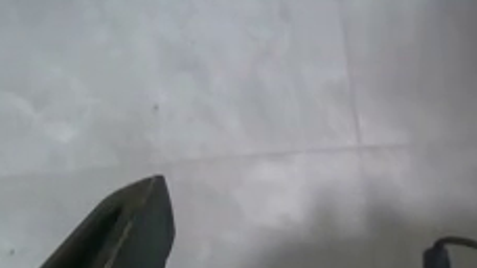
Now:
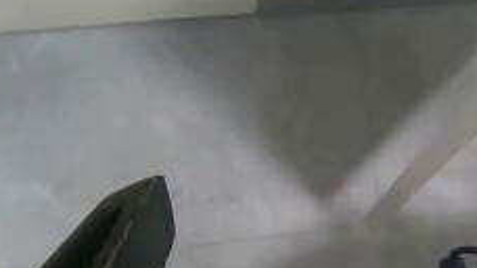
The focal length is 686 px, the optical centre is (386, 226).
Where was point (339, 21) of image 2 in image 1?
out of view
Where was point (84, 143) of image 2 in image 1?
[63, 59]
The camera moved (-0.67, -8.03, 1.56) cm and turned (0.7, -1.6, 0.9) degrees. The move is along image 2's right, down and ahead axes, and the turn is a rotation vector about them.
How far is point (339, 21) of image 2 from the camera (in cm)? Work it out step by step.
Same point in image 1: out of view, so can't triangulate
Depth ≈ 82.7 cm
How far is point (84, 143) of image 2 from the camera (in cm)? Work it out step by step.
Same point in image 1: (63, 59)
Lens distortion: small
With the camera's turn undone = (63, 59) rotated by (-0.7, 1.6, -0.9) degrees = (85, 75)
Shift in y = 75 − 143 = -68 px
Pixels from centre = 75 − 226 = -151 px
Depth = (focal length × move down − pixels from centre × move ahead) / shift = (686 × (-8.03) − (-151) × 1.56) / (-68) = (-5508.58 − (-235.56)) / (-68) = -5273.02 / (-68) = 77.5 cm
